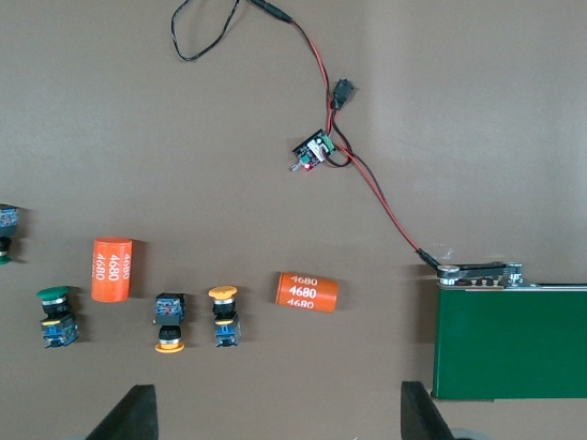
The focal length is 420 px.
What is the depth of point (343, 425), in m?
0.62
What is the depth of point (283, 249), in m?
0.59
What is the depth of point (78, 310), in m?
0.59
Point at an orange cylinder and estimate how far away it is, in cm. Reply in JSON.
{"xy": [113, 252], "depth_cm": 53.9}
